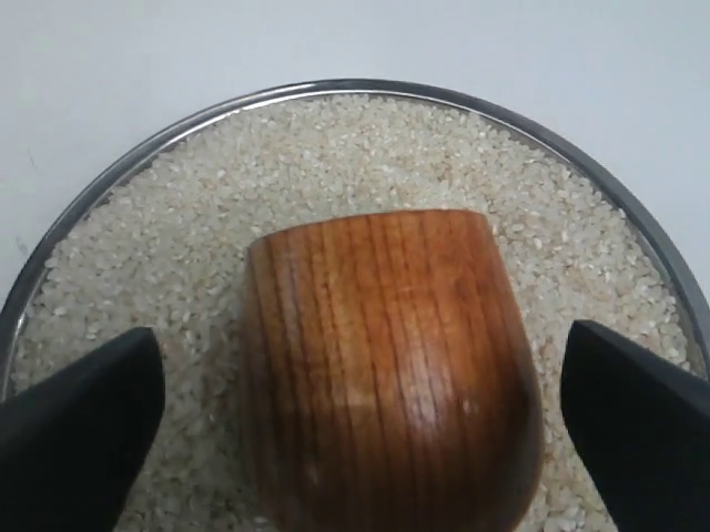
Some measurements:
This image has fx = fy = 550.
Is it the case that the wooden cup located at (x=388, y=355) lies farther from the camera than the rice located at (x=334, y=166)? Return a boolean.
false

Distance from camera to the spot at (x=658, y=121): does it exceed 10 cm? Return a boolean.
true

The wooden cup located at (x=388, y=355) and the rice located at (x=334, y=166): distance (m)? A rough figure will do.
0.11 m

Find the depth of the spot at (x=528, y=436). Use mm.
113 mm

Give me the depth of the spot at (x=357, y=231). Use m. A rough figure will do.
0.12 m

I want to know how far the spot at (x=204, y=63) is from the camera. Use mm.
289 mm

